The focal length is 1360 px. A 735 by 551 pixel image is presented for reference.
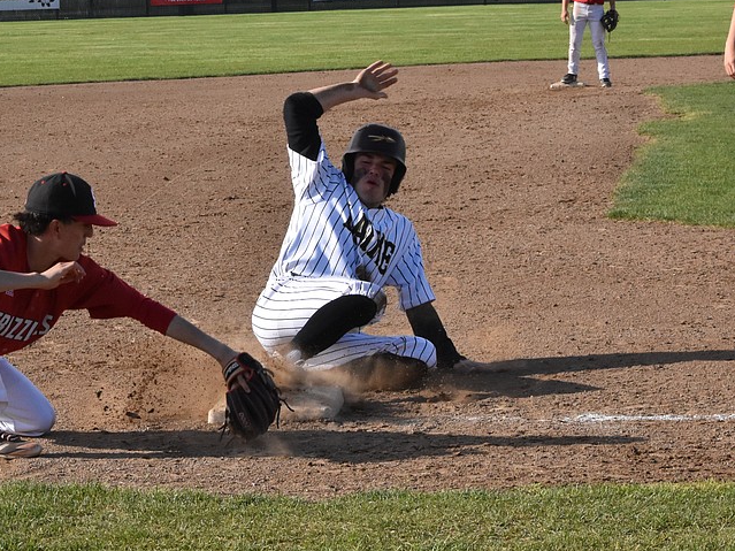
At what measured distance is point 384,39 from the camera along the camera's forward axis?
77.2 ft

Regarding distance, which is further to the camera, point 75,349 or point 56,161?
point 56,161

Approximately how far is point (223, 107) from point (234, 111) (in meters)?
0.37

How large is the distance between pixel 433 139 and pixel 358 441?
296 inches

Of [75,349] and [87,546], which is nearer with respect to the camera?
[87,546]

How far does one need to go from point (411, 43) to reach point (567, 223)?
48.6ft

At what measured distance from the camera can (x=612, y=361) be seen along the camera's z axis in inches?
214

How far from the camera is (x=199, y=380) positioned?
538 cm

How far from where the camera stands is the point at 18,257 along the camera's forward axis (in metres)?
4.37

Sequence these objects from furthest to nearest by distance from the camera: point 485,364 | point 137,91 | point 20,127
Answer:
1. point 137,91
2. point 20,127
3. point 485,364

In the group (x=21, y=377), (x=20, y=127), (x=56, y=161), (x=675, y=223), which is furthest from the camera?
(x=20, y=127)

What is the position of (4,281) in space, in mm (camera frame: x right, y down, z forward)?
(-1128, 19, 4170)

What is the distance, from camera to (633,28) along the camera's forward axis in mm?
24928

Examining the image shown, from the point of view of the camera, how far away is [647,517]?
141 inches

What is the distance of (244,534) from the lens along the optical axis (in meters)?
3.52

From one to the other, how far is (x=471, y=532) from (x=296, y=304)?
1.78 meters

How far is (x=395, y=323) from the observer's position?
20.3 feet

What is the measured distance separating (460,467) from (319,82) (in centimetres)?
1281

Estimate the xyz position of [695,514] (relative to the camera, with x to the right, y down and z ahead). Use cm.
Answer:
(85, 62, 360)

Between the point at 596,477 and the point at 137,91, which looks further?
the point at 137,91

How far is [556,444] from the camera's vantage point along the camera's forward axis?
4363 mm

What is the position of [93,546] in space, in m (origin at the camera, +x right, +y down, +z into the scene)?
(-0.69, 0.69, 3.43)

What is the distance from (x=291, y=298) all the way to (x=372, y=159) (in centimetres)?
64
